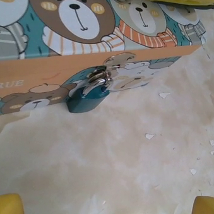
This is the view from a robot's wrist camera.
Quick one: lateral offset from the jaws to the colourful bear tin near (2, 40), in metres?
0.045 m to the left.
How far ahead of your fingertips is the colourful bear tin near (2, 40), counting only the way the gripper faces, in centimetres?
3.9 cm.
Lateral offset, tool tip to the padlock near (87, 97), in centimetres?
1.4 cm to the left.
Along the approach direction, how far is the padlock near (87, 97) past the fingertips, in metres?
0.093 m.
